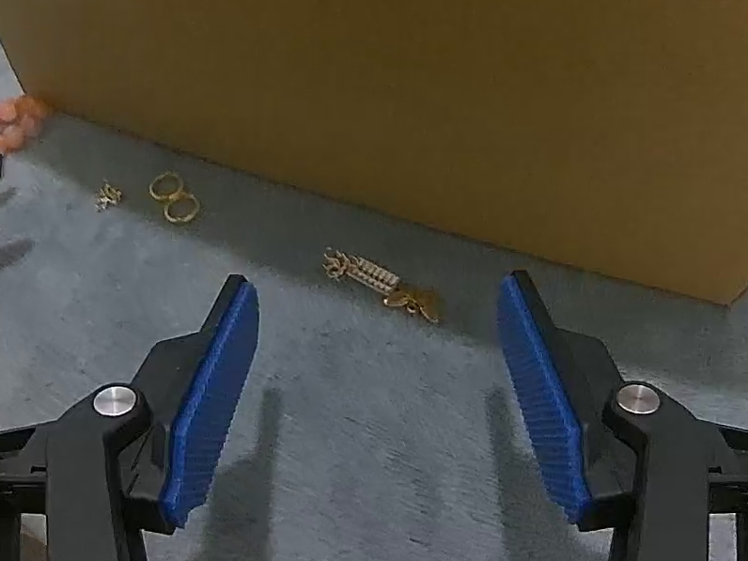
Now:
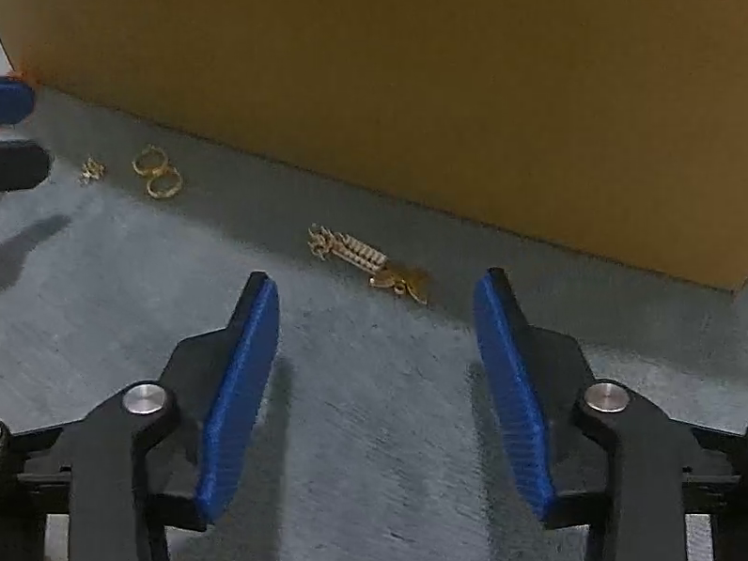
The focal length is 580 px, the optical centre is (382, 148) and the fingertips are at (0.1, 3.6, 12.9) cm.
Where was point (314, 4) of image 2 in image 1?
[328, 41]
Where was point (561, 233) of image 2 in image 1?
[564, 252]
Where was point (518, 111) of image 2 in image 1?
[522, 140]
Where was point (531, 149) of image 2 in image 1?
[535, 176]
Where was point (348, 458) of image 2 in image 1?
[367, 468]
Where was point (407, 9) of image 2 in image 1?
[416, 47]
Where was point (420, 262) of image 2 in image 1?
[430, 282]
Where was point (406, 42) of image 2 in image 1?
[416, 77]
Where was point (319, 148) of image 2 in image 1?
[333, 174]
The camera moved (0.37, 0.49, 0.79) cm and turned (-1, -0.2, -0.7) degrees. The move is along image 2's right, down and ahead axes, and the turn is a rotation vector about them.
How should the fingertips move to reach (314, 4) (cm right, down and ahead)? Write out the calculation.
Same point in image 1: (328, 41)
Lens distortion: too large to triangulate
Estimated depth: about 12.9 cm
Right of the camera = (x - centre x) * depth / focal length = (314 - 382) * 12.9 / 580 = -1.5 cm
Down from the camera = (y - centre y) * depth / focal length = (4 - 148) * 12.9 / 580 = -3.2 cm
From the fingertips = (right, down, depth) - fingertips = (-1.5, -3.2, 12.9) - (0.1, 3.6, 12.9) = (-1.6, -6.8, 0.0) cm
Between the fingers? no
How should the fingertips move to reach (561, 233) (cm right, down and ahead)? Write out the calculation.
Same point in image 1: (564, 252)
Lens distortion: too large to triangulate
Estimated depth: about 15.7 cm
Right of the camera: about 5.0 cm
Down from the camera: about 2.4 cm
From the fingertips = (right, down, depth) - fingertips = (5.0, 2.4, 15.7) - (0.1, 3.6, 12.9) = (4.9, -1.2, 2.8) cm
Between the fingers? no
